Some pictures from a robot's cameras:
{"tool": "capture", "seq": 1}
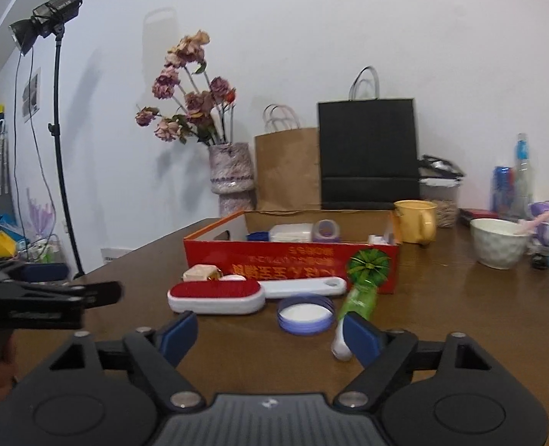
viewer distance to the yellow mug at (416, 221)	53 cm
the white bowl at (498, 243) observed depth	36 cm
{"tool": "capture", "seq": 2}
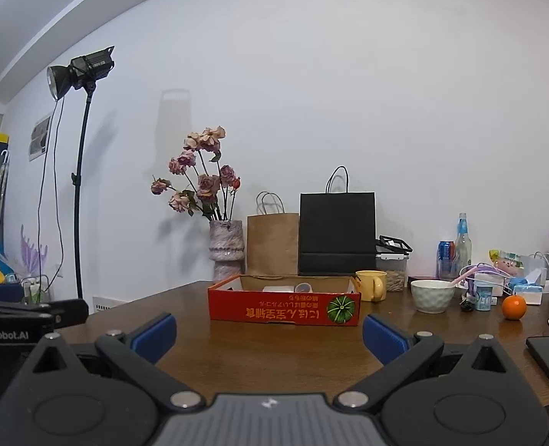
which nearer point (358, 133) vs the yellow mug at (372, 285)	the yellow mug at (372, 285)
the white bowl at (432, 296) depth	58 cm
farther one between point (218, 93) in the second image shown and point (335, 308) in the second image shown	point (218, 93) in the second image shown
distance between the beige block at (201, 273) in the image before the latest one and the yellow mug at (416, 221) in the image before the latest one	42 cm
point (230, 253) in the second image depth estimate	101 cm
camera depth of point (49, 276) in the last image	151 cm
